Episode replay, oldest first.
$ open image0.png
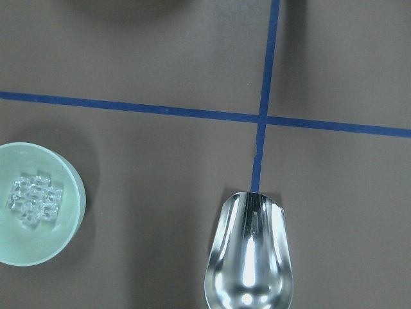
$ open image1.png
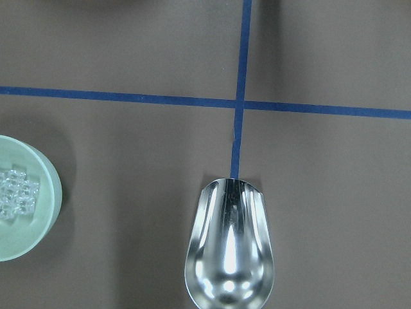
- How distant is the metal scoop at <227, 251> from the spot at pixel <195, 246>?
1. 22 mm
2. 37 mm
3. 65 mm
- 2
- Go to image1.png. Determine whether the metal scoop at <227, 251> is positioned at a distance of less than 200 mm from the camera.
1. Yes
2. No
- 2
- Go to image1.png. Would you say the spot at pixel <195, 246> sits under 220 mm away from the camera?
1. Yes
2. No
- 2
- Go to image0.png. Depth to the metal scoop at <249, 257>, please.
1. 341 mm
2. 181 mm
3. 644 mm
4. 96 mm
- 1
